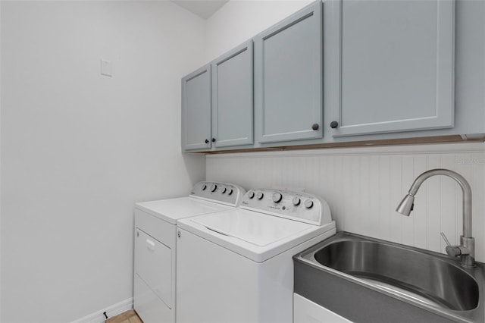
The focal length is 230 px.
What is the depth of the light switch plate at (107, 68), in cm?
178.0
